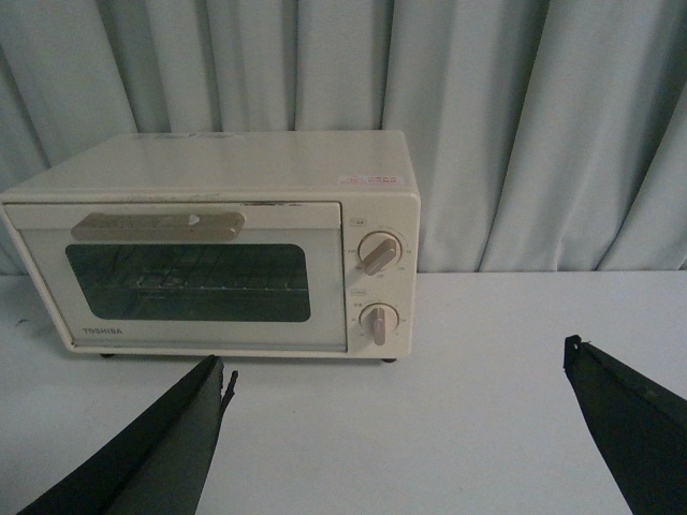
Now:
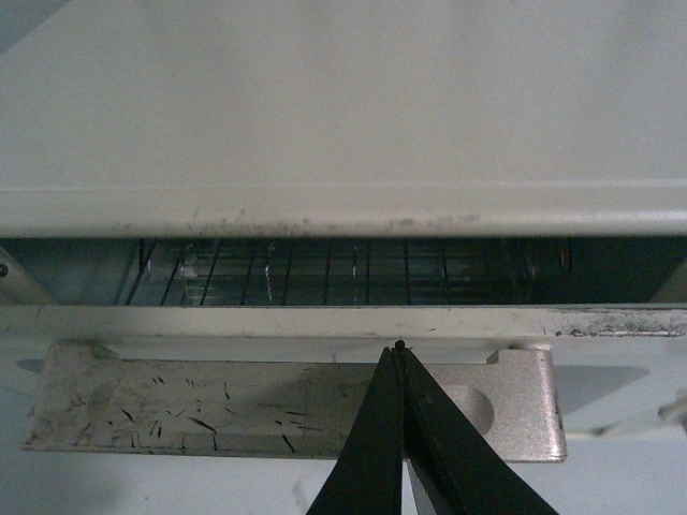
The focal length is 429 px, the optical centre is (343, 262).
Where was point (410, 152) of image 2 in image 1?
[193, 182]
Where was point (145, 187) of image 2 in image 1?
[104, 191]
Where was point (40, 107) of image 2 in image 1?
[72, 175]
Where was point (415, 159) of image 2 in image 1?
[193, 184]
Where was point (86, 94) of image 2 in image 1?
[90, 172]
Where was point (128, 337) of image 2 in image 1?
[89, 230]
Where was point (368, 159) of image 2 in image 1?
[179, 184]
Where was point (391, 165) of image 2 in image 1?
[184, 185]
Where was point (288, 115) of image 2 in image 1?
[160, 175]
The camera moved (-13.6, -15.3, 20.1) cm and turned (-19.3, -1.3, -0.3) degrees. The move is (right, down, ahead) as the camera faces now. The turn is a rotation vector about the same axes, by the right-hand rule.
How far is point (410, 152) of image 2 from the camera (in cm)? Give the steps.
In image 1: (193, 182)
Lens distortion: small
Without the rotation = (193, 182) rotated by (19.3, 1.3, 0.3) degrees = (186, 16)
Shift in x = 186 − 410 = -224 px
Pixels from centre = 186 − 343 = -157 px
Depth = (focal length × move right − pixels from centre × move ahead) / shift = (429 × (-13.6) − (-157) × 20.1) / (-224) = (-5834.4 − (-3155.7)) / (-224) = -2678.7 / (-224) = 12.0 cm
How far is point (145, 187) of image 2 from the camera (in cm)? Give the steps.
In image 1: (104, 191)
Lens distortion: small
Without the rotation = (104, 191) rotated by (19.3, 1.3, 0.3) degrees = (89, 28)
Shift in y = 28 − 187 = -159 px
Pixels from centre = 28 − 262 = -234 px
Depth = (focal length × move down − pixels from centre × move ahead) / shift = (429 × (-15.3) − (-234) × 20.1) / (-159) = (-6563.7 − (-4703.4)) / (-159) = -1860.3 / (-159) = 11.7 cm
